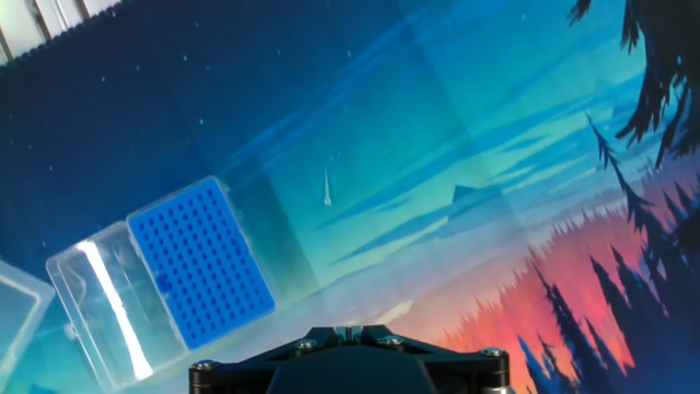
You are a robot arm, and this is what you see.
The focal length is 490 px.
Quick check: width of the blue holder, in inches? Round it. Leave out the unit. 3
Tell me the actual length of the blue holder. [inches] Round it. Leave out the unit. 5
